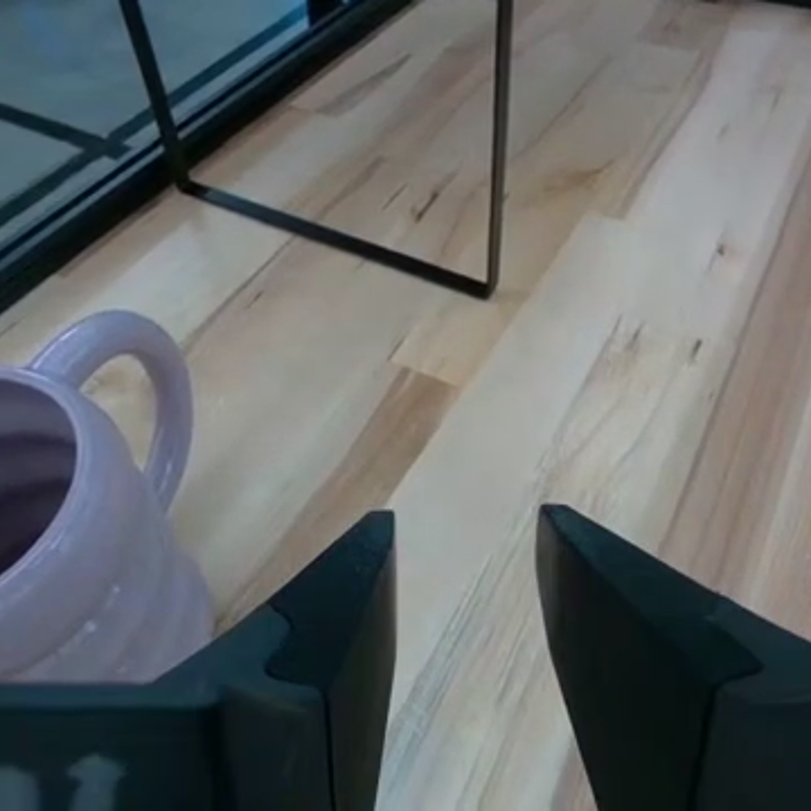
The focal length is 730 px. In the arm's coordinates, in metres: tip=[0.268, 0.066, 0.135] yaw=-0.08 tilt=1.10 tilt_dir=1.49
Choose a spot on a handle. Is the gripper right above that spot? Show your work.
Handle: at (113, 334)
Where the gripper would land: below the image
Offset right in the image ≈ -0.096 m
Offset up in the image ≈ 0.108 m
Image right, in the arm's axes = (cos(yaw), sin(yaw)) = (cos(-0.08), sin(-0.08)) = (0.997, -0.080)
Image up, in the arm's axes = (-sin(yaw), cos(yaw)) = (0.080, 0.997)
Move = offset right * image right + offset up * image up = -0.096 * (0.997, -0.080) + 0.108 * (0.080, 0.997) = (-0.087, 0.115) m
Goal = tip + move = (0.268, 0.066) + (-0.087, 0.115) = (0.181, 0.181) m
Distance to move = sqrt((-0.087)^2 + 0.115^2) = 0.144 m
Lined up (within 0.02 m)? 0.144 >= 0.02, so no
